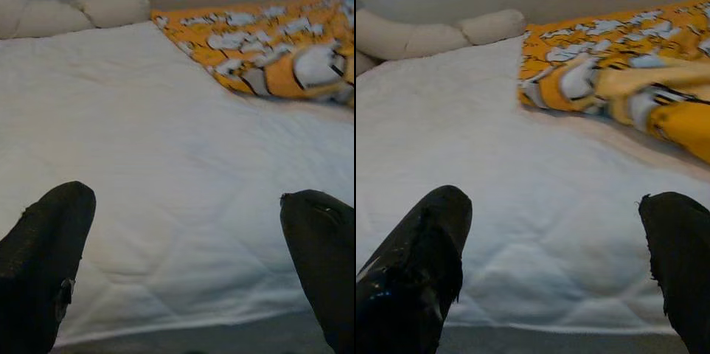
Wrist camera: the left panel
- How far away does the white cover at [169, 178] sit from the point where this was shot? Answer in m. Leave out the unit.
= 0.424
- What depth would a depth sensor at the camera report for the point at [60, 66]? Answer in m. Leave out the unit.
= 0.823
- Between the point at [256, 155] and the point at [288, 41], what's the distance? Answer in m. Leave out the unit.
= 0.528
- What's the camera depth reading for the point at [192, 109]? Answer in m. Leave out the unit.
= 0.580
- Find which of the point at [46, 162] and the point at [285, 228] lies farther from the camera.
= point at [46, 162]
- How far from the point at [60, 66] is the point at [46, 162]? Answer in m. Leave out the unit.
= 0.468
- Kindly provide the distance between the point at [192, 109] and the white cover at [169, 178]. Answer in m. Leave out the unit.
= 0.207
